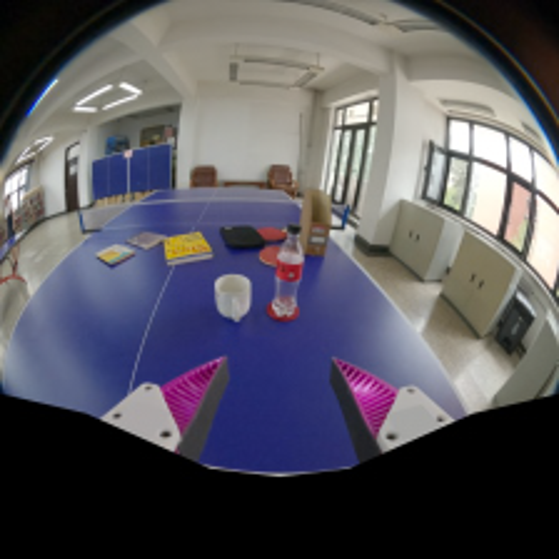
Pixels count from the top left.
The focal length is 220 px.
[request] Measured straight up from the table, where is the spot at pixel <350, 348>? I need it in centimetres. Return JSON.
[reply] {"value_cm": 0}
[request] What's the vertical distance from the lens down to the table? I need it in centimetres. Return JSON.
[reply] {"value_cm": 38}
